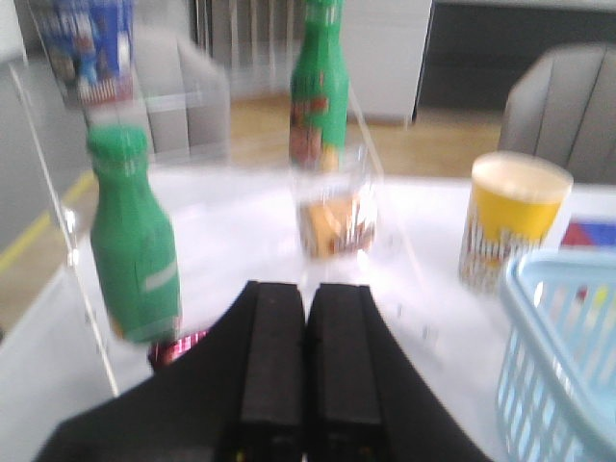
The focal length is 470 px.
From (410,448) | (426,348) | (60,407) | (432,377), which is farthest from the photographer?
(426,348)

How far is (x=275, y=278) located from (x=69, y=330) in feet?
0.879

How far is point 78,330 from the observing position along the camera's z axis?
58.3 cm

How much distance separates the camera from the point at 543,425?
37.6 centimetres

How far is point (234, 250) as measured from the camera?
737mm

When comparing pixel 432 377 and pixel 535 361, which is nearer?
pixel 535 361

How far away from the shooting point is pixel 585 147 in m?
1.578

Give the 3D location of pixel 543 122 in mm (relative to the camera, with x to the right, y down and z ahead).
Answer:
(800, -297, 1624)

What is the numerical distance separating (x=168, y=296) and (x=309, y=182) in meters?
0.202

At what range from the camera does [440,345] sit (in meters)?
0.588

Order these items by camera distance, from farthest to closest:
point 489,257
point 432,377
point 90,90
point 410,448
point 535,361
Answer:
point 489,257 → point 432,377 → point 90,90 → point 535,361 → point 410,448

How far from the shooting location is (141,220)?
0.372 meters

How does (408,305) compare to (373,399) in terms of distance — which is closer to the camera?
(373,399)

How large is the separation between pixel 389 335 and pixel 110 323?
1.281ft

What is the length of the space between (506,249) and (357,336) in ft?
1.893

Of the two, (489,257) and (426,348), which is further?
(489,257)

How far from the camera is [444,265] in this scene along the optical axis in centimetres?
73.0

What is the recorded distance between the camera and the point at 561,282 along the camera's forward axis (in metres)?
0.445

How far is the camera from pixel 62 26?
1.337 feet

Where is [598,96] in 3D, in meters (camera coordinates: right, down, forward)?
(0.936, -0.365, 1.540)

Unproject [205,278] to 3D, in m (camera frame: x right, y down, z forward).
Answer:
(-0.148, 0.099, 0.675)

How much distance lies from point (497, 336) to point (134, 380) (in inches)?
17.29

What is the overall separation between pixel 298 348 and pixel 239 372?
0.013m
